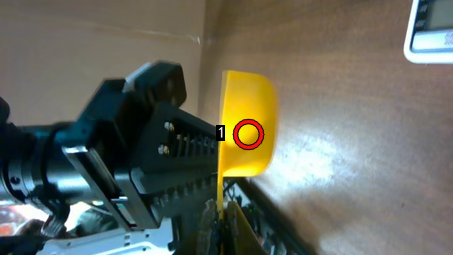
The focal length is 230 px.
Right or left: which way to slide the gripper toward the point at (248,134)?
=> Right
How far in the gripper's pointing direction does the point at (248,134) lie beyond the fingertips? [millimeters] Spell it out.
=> Twenty-two millimetres
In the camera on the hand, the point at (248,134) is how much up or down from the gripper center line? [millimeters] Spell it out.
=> Up: twenty-four millimetres
